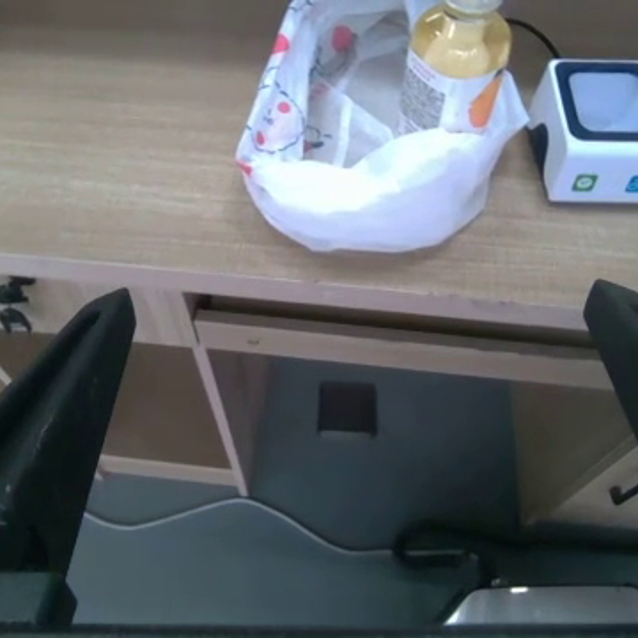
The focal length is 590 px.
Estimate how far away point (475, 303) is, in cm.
44.9
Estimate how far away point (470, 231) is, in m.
0.481
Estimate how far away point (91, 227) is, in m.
0.477
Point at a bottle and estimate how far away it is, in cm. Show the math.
Location: (463, 34)
Endpoints: (406, 67), (504, 67)
Apparent size = 504 - 406 = 98 px
True size ≈ 6.6 cm
Depth = focal length × true size / apparent size = 590 × 6.6 / 98 = 39.7 cm
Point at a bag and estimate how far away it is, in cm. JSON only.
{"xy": [357, 188], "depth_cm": 41.5}
